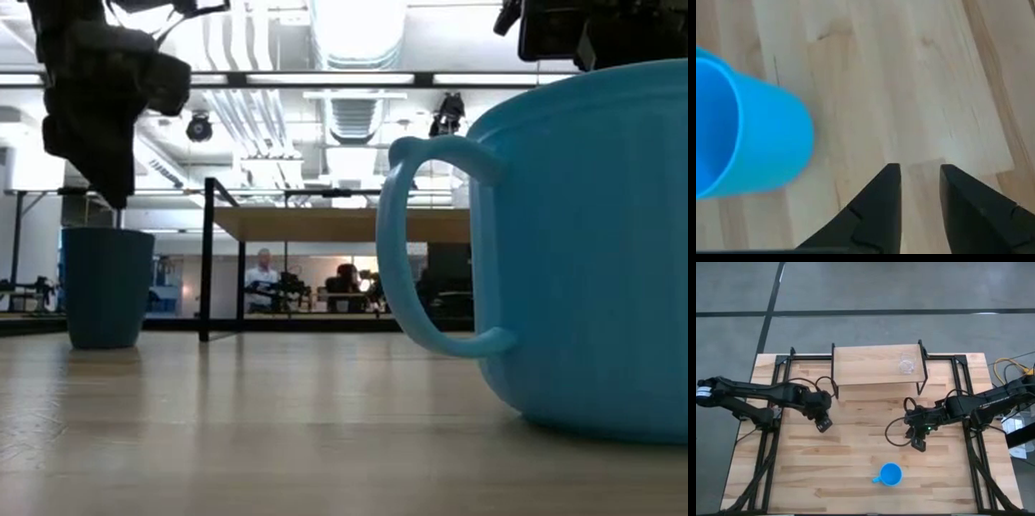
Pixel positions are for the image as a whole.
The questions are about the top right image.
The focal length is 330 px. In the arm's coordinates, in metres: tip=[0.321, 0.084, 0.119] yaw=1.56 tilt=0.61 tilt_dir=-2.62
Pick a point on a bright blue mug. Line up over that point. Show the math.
Bright blue mug: at (714, 138)
Going straight down, the gripper lands at: (974, 176)
Error right in the image ≈ -0.190 m
Error up in the image ≈ 0.028 m
Image right, in the arm's axes = (cos(yaw), sin(yaw)) = (cos(1.56), sin(1.56)) = (0.011, 1.000)
Image up, in the arm's axes = (-sin(yaw), cos(yaw)) = (-1.000, 0.011)
Move = error right * image right + error up * image up = -0.190 * (0.011, 1.000) + 0.028 * (-1.000, 0.011) = (-0.030, -0.190) m
New position = tip + move = (0.321, 0.084) + (-0.030, -0.190) = (0.291, -0.106) m
Distance to move = sqrt((-0.030)^2 + (-0.190)^2) = 0.192 m
Already lined up (within 0.02 m)? 0.192 >= 0.02, so no
